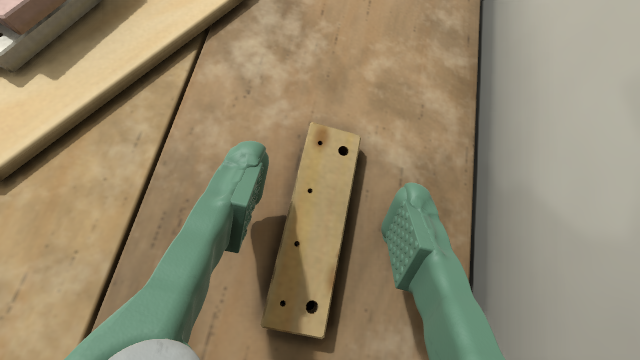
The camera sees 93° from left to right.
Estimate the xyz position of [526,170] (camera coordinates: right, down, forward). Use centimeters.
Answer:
(10.4, -0.5, 15.4)

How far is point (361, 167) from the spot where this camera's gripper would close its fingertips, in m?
0.040

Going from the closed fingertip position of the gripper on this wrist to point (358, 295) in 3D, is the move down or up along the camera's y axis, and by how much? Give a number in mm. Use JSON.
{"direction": "down", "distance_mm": 50}

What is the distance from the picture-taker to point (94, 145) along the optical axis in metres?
0.149

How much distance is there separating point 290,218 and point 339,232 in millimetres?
24

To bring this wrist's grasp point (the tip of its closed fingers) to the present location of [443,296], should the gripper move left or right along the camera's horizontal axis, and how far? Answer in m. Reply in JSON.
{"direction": "right", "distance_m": 0.033}

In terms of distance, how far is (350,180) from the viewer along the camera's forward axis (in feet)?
0.502

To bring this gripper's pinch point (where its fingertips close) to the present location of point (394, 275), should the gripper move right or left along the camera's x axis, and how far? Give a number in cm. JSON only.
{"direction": "right", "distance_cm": 2.4}

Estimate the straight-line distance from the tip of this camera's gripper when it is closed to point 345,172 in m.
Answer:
0.023

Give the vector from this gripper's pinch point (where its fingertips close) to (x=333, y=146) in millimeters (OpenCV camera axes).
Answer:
(3, -23, 21)

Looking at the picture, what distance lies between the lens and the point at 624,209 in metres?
0.106

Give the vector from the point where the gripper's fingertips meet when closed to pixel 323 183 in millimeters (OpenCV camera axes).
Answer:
(-2, -4, 15)

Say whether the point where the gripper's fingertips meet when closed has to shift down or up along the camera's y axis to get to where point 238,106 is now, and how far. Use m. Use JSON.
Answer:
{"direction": "up", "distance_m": 0.046}

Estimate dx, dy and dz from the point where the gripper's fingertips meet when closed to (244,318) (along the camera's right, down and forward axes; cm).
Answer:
(-3.8, 5.7, 0.2)

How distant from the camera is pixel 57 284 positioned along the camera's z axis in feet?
0.428

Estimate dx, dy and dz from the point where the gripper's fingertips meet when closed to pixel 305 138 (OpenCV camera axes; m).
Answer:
(-0.012, -0.029, 0.032)

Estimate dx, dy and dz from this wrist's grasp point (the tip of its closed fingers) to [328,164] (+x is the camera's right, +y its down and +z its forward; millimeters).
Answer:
(1, -14, 18)

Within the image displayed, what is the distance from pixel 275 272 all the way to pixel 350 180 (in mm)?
57

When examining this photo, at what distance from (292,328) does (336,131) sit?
0.096m

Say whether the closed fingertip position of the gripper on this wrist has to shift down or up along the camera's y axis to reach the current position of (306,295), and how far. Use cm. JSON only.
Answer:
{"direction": "down", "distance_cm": 4.5}
